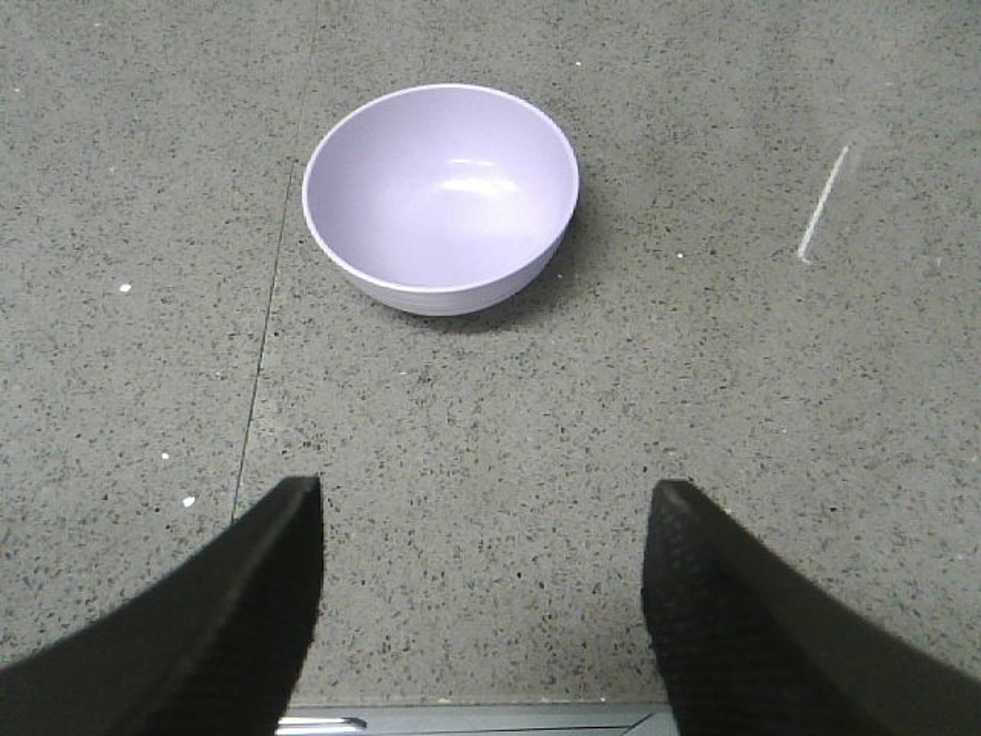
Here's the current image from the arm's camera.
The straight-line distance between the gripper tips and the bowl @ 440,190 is 0.320 m.
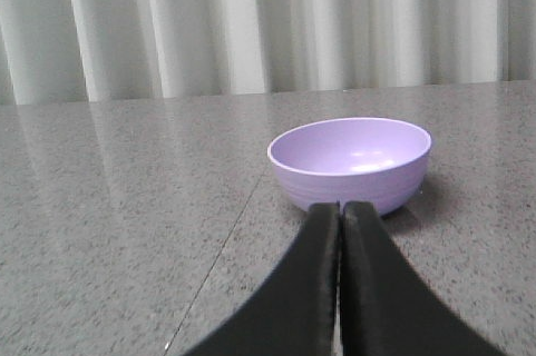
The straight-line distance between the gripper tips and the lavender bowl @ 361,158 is 0.385 m.
